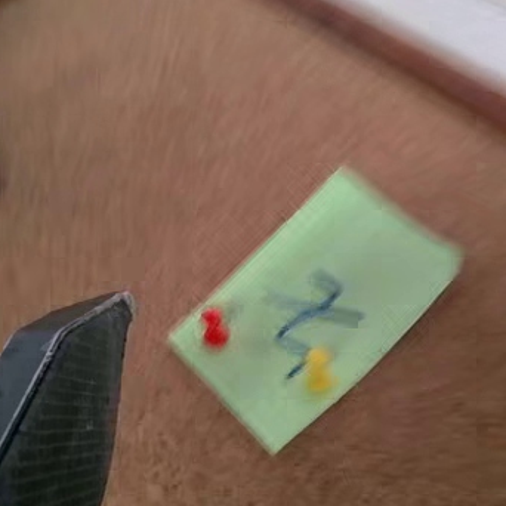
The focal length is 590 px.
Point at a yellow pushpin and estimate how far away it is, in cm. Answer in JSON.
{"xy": [321, 378], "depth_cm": 16.1}
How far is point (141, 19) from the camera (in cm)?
27.3
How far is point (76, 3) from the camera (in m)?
0.290
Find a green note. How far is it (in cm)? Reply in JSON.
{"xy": [351, 237], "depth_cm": 18.4}
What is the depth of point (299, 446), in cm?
15.3
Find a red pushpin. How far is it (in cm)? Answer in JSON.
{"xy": [216, 336], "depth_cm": 17.2}
